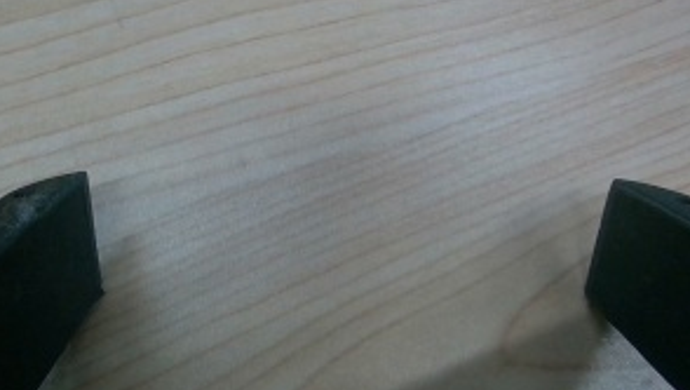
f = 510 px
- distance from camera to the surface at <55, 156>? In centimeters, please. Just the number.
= 10.3
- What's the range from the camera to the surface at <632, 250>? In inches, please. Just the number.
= 3.2
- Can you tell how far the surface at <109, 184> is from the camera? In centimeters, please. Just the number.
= 10.2
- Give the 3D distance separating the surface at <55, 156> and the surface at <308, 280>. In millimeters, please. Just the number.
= 60
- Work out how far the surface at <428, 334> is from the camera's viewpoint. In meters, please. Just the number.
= 0.096
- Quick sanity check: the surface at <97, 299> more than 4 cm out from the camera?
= yes
